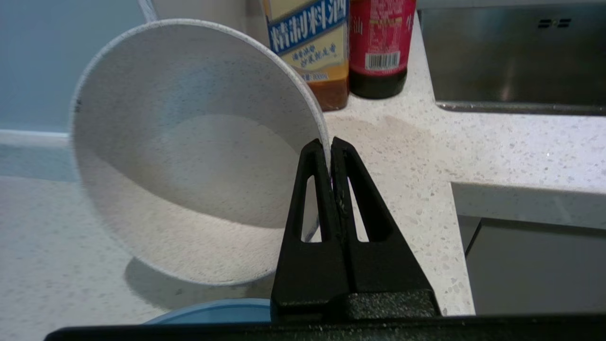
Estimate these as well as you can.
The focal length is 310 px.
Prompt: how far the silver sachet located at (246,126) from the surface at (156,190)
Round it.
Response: I can't tell, because I don't see any silver sachet.

